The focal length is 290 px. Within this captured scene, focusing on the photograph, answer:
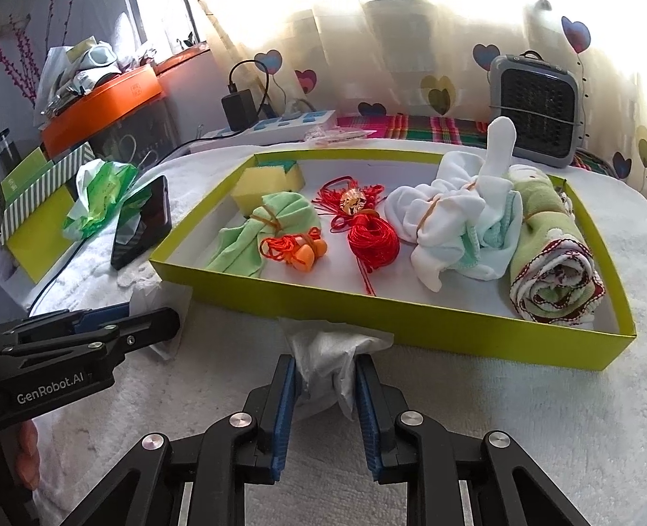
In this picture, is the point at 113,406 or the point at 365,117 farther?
the point at 365,117

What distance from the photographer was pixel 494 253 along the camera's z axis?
13.5 centimetres

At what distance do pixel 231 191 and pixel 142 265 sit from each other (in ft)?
0.341

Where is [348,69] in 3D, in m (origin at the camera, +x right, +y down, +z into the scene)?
(0.039, -0.310, 0.389)

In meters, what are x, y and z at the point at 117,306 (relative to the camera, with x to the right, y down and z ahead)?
(-0.139, 0.026, 0.160)

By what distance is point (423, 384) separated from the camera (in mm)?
117

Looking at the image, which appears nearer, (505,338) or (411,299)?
(505,338)

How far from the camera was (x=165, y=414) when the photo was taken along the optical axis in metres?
0.125

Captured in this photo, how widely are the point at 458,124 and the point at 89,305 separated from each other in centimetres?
52.9

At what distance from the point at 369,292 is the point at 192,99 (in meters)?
0.600

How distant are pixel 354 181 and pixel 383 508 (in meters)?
0.215

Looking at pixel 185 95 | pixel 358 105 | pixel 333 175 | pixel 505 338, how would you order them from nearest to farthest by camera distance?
1. pixel 505 338
2. pixel 333 175
3. pixel 358 105
4. pixel 185 95

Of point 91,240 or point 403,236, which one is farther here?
point 91,240

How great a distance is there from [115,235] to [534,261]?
0.368 m

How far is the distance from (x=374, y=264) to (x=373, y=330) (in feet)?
0.158

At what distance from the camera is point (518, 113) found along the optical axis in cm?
24.9

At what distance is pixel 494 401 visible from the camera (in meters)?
0.103

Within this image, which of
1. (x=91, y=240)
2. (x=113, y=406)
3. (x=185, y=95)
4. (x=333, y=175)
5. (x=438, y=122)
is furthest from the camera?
(x=185, y=95)

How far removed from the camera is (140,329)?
132 millimetres

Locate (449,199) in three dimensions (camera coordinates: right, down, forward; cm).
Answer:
(6.1, -3.2, 13.1)

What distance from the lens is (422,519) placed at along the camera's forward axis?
38 mm

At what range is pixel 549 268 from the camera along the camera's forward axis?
9.9cm

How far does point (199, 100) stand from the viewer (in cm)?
51.3
